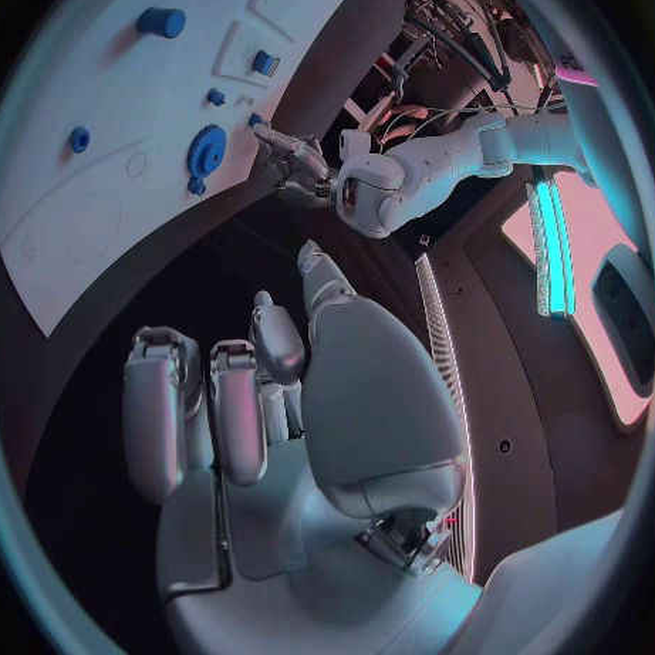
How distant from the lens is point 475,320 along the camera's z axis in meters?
1.453

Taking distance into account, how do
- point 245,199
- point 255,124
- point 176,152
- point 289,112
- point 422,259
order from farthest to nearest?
point 422,259 > point 245,199 > point 289,112 > point 255,124 > point 176,152

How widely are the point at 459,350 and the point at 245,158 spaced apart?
1.799 meters

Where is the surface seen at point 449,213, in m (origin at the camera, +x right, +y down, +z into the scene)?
(1.876, -1.375, 2.398)

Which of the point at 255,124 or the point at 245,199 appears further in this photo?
the point at 245,199

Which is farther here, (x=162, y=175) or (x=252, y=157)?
(x=252, y=157)

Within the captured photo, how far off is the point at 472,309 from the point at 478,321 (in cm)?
15.3

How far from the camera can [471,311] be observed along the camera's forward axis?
1538mm

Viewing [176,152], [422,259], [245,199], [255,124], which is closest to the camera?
[176,152]

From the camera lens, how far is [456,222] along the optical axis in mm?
2421

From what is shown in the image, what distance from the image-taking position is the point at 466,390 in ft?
4.009

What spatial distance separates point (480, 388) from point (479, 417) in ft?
0.592

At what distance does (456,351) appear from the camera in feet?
4.829

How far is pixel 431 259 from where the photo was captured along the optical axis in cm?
253.0

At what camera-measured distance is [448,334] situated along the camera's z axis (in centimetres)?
164.6

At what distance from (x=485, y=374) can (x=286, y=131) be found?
1.644 meters

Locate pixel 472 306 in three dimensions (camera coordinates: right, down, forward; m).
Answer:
(1.400, -0.160, 1.550)

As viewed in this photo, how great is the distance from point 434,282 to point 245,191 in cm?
242.7

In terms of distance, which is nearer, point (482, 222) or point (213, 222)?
point (213, 222)

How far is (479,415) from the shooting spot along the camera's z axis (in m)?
1.042

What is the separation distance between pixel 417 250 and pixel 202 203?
302.4 centimetres

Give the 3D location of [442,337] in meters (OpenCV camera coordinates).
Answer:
(1.124, 0.079, 1.688)

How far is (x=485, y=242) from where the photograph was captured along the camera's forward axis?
5.771ft
